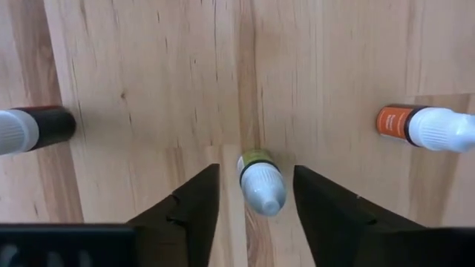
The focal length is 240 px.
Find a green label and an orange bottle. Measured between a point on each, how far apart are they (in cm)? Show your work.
Green label: at (259, 182), depth ≈ 9.2 cm
Orange bottle: at (401, 121), depth ≈ 10.7 cm
Offset in the image plane ≈ 7.0 cm
Depth offset = 10.7 - 9.2 = 1.5 cm
Straight-line distance = √(offset in the image plane² + depth offset²) = √(7.0² + 1.5²) = 7.2 cm
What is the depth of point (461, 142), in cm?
8.6
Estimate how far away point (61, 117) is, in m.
0.113
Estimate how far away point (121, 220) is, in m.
0.132
